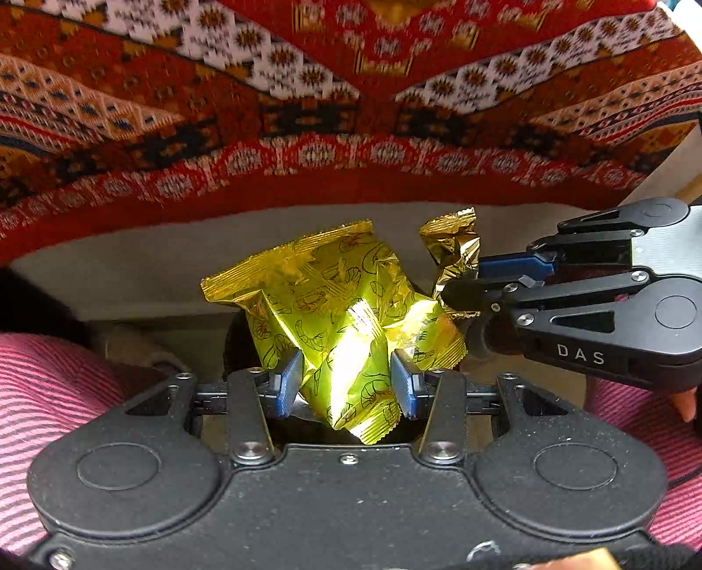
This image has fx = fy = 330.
Comparing how far pixel (470, 55) and pixel (197, 240) are from the camera, the nearer is pixel (470, 55).
The real-world distance between the crumpled gold snack wrapper seen at (334, 307) and the red patterned bedspread seen at (351, 110) is approximately 12 centimeters.
The vector from pixel (142, 411) to pixel (197, 240) has a length of 32 centimeters.
The crumpled gold snack wrapper seen at (334, 307) lies at roughly 17 centimeters from the camera.
Comparing how far the red patterned bedspread seen at (351, 110) and pixel (142, 411) are from the camera, the nearer is pixel (142, 411).
Subtracting the depth of pixel (340, 471) from that of pixel (597, 338) gives 4 centimeters.
